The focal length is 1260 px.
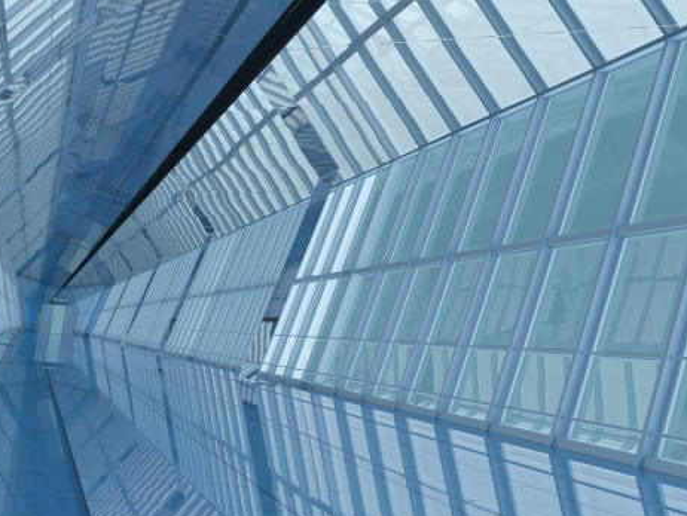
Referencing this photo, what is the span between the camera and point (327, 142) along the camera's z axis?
2130 cm

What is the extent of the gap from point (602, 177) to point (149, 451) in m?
28.7

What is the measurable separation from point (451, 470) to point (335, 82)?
6327mm

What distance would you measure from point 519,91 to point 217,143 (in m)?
4.99

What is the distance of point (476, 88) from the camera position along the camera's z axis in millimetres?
16808

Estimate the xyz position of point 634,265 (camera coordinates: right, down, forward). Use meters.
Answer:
(7.91, 0.14, 35.34)

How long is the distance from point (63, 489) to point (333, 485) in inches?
74.2

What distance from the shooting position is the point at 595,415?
33.7m

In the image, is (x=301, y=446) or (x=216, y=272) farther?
(x=216, y=272)

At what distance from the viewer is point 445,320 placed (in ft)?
114

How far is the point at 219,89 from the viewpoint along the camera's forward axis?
15.0 metres

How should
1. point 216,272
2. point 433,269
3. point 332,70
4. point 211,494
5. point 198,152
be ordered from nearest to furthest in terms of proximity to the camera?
point 211,494 < point 332,70 < point 198,152 < point 433,269 < point 216,272

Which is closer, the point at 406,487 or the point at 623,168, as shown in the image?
the point at 406,487

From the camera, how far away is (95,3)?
12575 mm

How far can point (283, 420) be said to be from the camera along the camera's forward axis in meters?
14.3

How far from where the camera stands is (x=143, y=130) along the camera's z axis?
19370 millimetres

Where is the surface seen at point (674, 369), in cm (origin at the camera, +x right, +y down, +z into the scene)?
(298, 95, 1192)

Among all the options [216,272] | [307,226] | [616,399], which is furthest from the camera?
[216,272]

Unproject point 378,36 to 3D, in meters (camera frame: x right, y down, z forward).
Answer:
(0.35, -2.16, 12.39)

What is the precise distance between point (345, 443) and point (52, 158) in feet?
51.7

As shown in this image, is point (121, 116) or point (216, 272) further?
point (216, 272)

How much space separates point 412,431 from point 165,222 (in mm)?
24294

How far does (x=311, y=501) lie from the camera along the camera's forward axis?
283 inches
